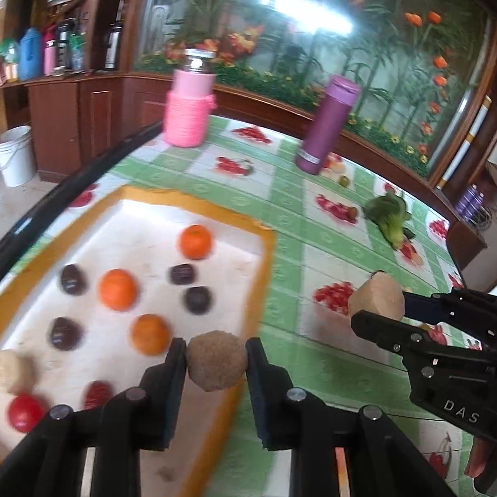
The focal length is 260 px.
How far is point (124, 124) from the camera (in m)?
1.173
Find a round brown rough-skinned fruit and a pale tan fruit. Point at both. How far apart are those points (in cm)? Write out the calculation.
Round brown rough-skinned fruit: at (216, 365), depth: about 10.7 cm
Pale tan fruit: at (10, 369), depth: about 12.6 cm
Offset in the image plane: about 14.3 cm
Depth offset = 12.6 - 10.7 = 1.9 cm
Total distance = sqrt(offset in the image plane^2 + depth offset^2) = sqrt(14.3^2 + 1.9^2) = 14.4 cm
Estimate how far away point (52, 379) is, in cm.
15.9
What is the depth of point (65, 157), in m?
1.216
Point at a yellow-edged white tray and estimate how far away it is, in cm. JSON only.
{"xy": [268, 259], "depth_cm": 22.8}
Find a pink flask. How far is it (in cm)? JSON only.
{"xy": [189, 104], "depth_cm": 34.6}
